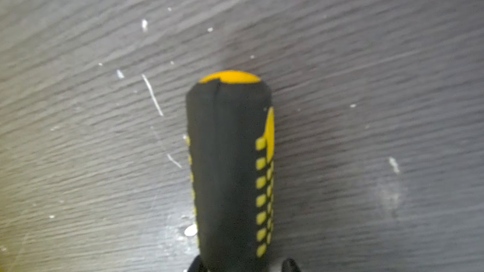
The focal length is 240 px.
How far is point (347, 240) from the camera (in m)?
0.091
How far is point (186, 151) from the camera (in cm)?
9.7
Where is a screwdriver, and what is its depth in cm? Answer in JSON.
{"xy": [227, 175], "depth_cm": 6.8}
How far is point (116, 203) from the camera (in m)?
0.111
